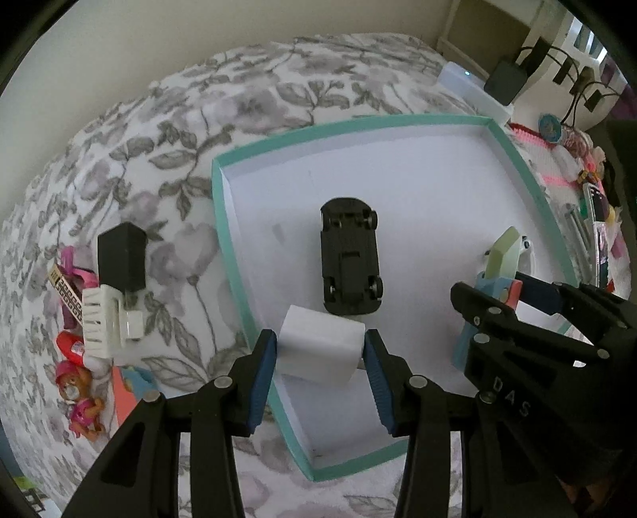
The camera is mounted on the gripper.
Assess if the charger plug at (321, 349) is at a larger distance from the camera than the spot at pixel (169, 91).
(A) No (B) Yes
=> (A)
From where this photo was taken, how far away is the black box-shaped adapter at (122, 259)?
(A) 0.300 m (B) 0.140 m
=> (B)
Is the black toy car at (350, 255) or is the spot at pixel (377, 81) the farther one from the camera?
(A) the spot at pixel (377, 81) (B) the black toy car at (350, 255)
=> (A)
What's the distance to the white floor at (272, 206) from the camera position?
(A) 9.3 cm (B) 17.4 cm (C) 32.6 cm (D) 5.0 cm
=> (B)
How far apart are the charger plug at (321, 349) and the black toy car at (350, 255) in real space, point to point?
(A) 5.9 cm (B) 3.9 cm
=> (A)
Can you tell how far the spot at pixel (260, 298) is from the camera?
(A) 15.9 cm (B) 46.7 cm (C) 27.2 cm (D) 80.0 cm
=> (A)
